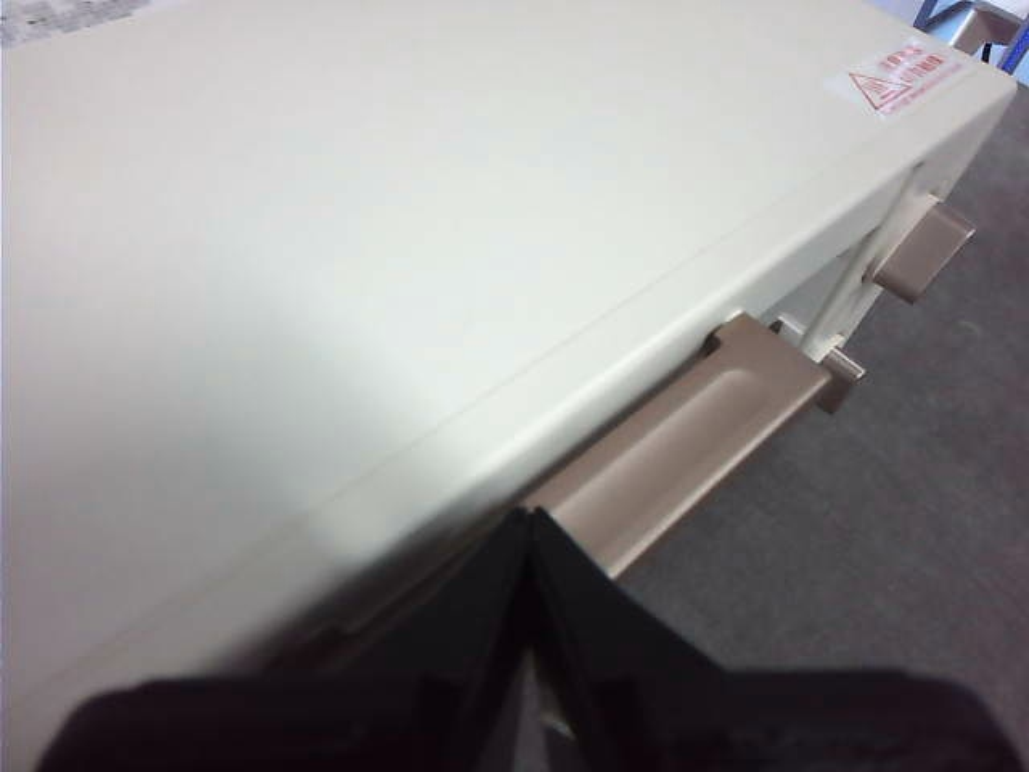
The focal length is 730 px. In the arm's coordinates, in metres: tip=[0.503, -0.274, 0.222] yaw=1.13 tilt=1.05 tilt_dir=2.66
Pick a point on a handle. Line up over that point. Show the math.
Handle: pixel (676, 452)
Going straight down, the gripper lands at: (532, 562)
Offset right in the picture ≈ 0.031 m
Offset up in the picture ≈ 0.030 m
Picture right, in the arm's axes = (cos(yaw), sin(yaw)) = (cos(1.13), sin(1.13)) = (0.427, 0.904)
Picture up, in the arm's axes = (-sin(yaw), cos(yaw)) = (-0.904, 0.427)
Move = offset right × picture right + offset up × picture up = 0.031 × (0.427, 0.904) + 0.030 × (-0.904, 0.427) = (-0.014, 0.041) m
New position = tip + move = (0.503, -0.274) + (-0.014, 0.041) = (0.489, -0.233) m
Distance to move = √((-0.014)² + 0.041²) = 0.043 m
Lined up already (within 0.02 m)? 0.043 ≥ 0.02, so no
